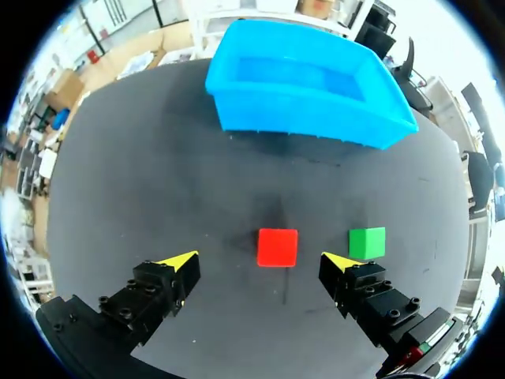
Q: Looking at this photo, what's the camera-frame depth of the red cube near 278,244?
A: 12.1 cm
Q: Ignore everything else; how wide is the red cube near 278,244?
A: 3.0 cm
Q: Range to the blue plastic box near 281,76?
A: 19.1 cm
